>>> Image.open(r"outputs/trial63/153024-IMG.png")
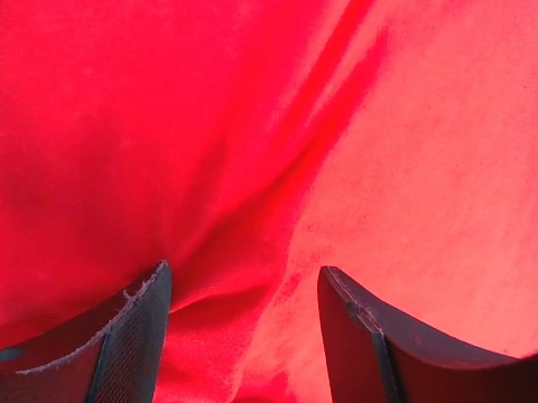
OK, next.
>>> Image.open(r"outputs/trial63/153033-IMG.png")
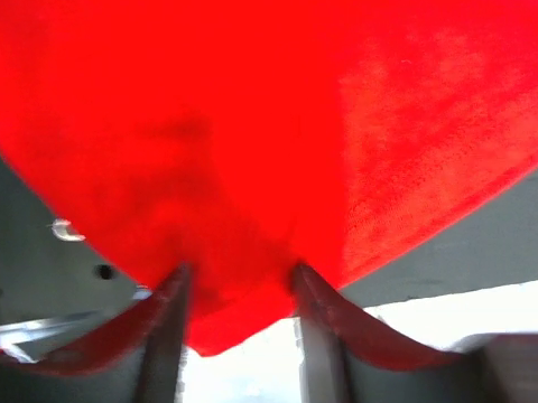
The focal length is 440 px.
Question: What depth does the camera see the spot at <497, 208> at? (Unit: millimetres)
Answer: about 152 mm

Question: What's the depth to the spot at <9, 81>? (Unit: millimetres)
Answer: about 122 mm

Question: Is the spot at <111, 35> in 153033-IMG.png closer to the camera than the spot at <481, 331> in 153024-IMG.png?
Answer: yes

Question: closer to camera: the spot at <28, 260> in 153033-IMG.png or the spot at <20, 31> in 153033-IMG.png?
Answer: the spot at <20, 31> in 153033-IMG.png

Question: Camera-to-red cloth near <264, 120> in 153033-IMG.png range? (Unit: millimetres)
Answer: about 128 mm

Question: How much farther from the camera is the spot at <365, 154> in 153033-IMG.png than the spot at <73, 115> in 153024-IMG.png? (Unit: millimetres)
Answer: 23 mm

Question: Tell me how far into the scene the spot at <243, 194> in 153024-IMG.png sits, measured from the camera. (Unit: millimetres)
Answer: about 149 mm

